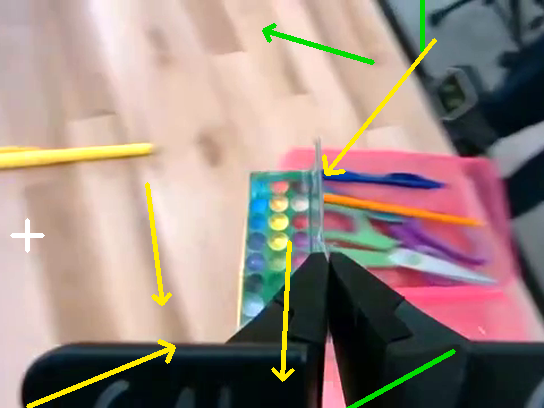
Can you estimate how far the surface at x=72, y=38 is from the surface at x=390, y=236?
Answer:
~13.7 inches
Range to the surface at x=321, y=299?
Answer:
It's roughly 2.9 inches from the lens.
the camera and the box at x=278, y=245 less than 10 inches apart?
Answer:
yes
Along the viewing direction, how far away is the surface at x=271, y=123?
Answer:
It's 14.2 inches away.
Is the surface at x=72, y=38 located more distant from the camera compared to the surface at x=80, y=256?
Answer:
yes
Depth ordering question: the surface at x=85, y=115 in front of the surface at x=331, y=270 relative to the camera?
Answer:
no
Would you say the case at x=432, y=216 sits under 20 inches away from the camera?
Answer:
yes
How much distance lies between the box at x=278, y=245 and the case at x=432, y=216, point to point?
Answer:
Close to 10.8 inches.
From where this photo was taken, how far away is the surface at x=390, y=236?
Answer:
13.4 inches or so.
